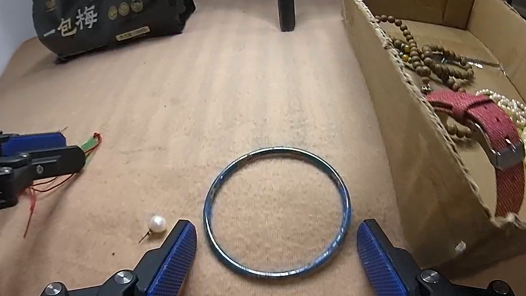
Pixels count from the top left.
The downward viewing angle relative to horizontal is 50 degrees.
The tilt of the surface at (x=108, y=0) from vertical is 18 degrees.
